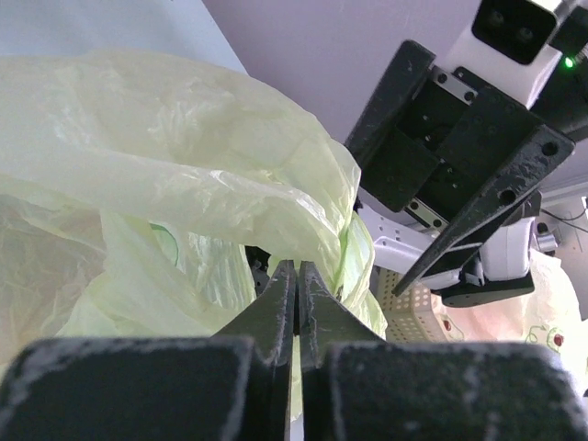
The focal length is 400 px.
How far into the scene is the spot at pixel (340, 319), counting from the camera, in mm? 90 mm
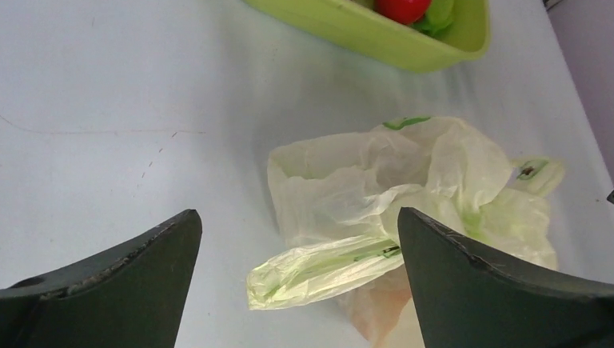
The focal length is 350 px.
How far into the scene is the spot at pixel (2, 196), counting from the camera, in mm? 244 mm
